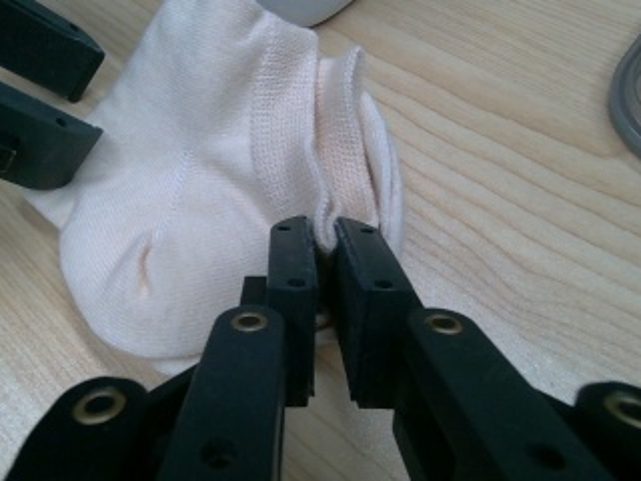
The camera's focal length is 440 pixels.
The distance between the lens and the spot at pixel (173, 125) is 0.104 m.
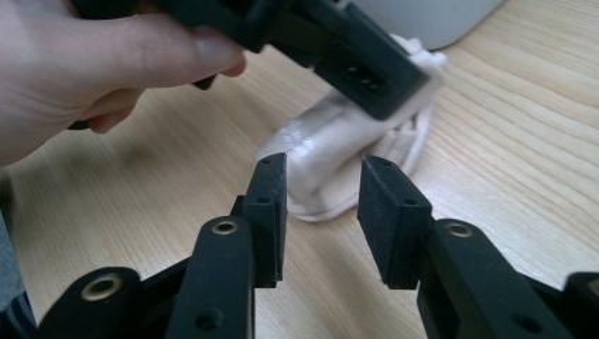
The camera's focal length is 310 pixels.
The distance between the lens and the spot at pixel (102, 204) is 0.160 m.
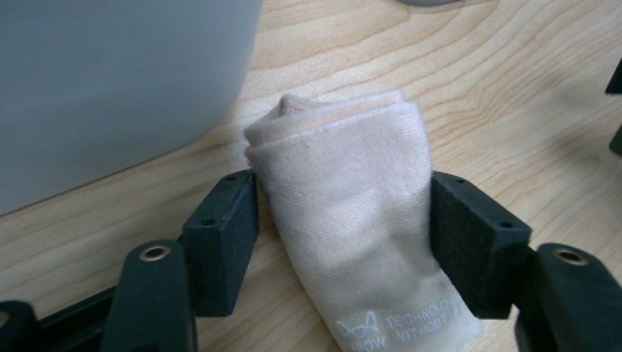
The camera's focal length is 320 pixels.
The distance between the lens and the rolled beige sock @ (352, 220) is 0.079 m.
